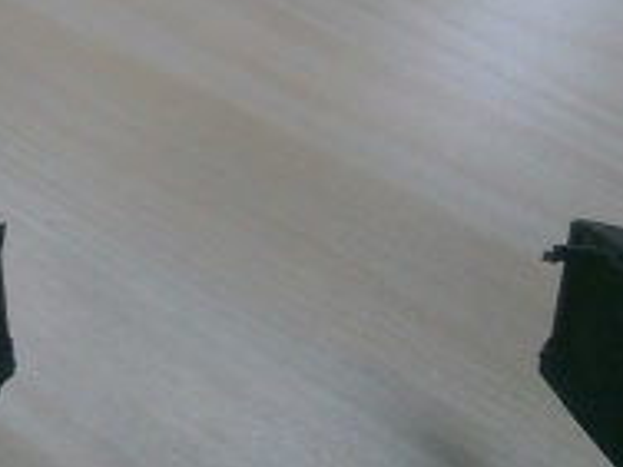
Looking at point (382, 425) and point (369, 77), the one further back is point (369, 77).
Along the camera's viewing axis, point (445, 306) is 5.5 in out.
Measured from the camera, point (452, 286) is 5.6 in away.
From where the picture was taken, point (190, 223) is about 5.6 in away.
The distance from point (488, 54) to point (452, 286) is 2.7 in.
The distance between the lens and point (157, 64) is 6.5 in.
